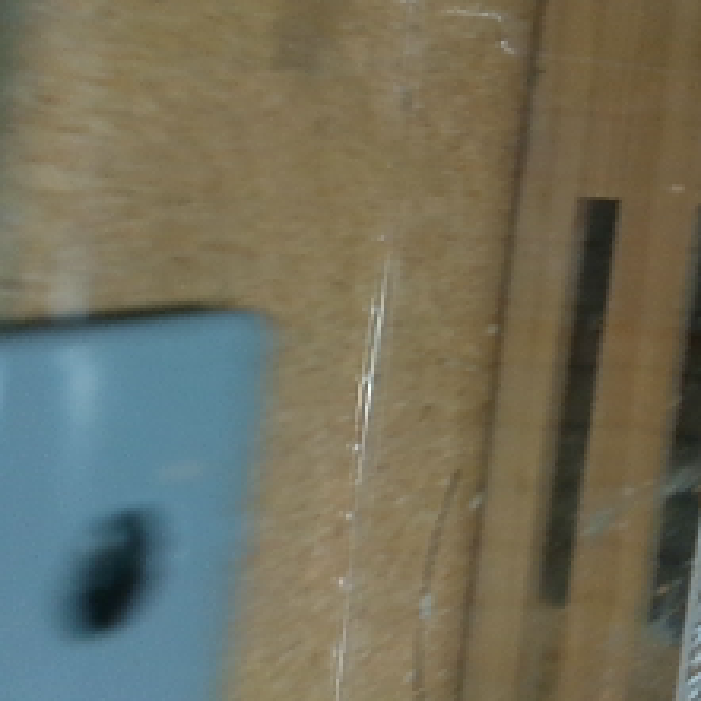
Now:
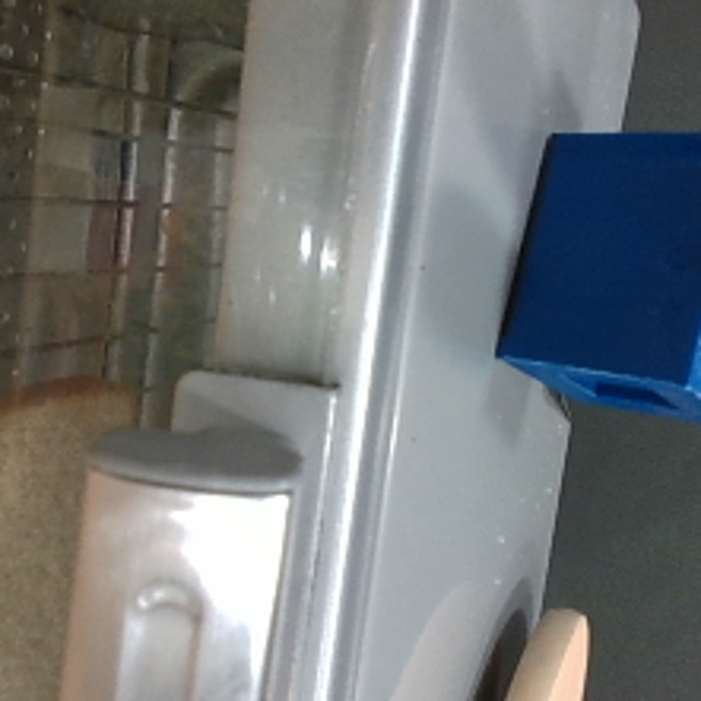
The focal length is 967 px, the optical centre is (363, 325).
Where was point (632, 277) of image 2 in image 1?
out of view
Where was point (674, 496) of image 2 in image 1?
out of view
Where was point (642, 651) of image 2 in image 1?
out of view
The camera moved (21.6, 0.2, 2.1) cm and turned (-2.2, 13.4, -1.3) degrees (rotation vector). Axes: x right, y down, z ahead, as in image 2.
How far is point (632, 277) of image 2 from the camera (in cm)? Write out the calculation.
Same point in image 1: out of view, so can't triangulate
Depth: about 18.0 cm
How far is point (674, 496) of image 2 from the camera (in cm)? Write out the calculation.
Same point in image 1: out of view, so can't triangulate
Depth: about 44.5 cm
